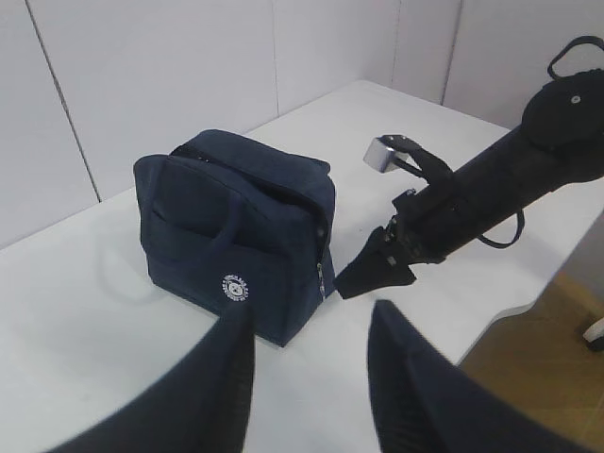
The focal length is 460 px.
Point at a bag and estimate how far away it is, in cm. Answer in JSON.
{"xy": [237, 227], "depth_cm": 45.0}
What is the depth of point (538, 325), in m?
1.425
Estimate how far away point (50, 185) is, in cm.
66.6
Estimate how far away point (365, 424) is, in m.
0.471
